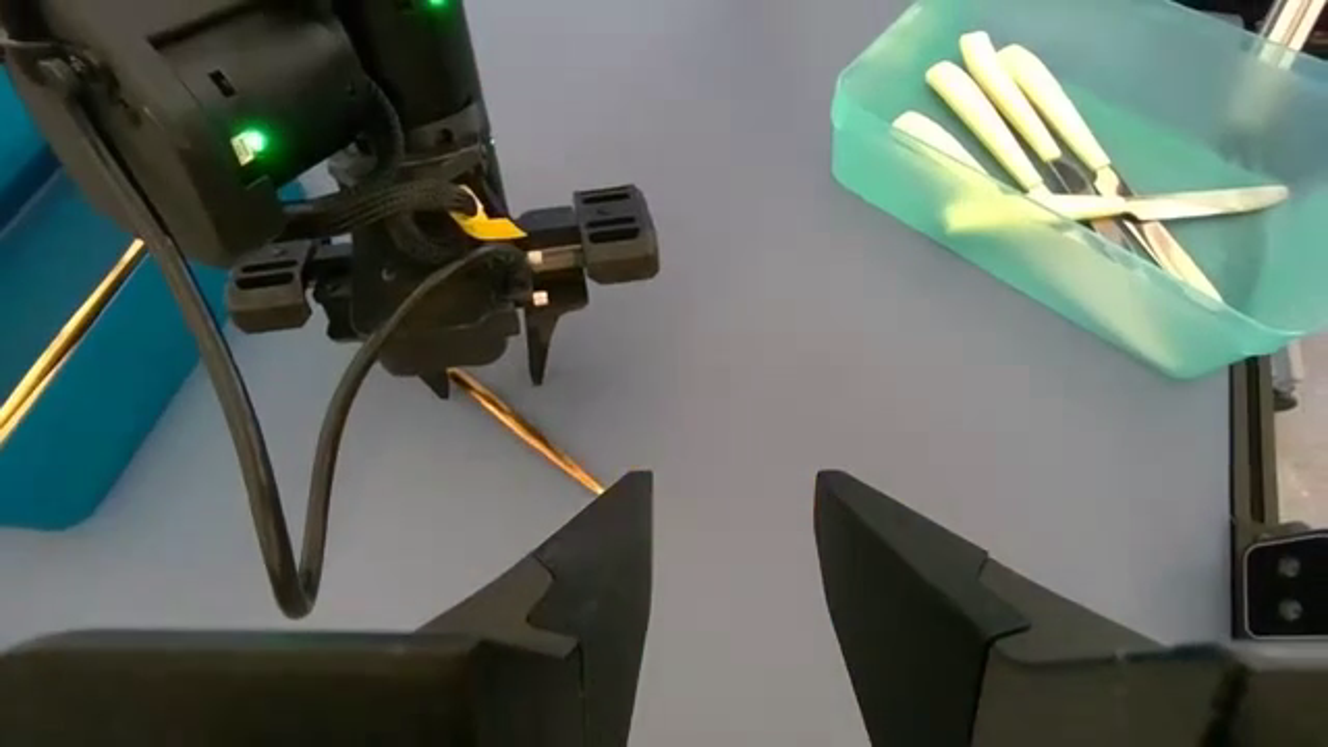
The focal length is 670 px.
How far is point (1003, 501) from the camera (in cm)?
35.3
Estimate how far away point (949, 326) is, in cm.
39.4
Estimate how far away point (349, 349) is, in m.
0.40
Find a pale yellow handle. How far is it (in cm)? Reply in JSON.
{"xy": [951, 84], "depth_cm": 44.3}
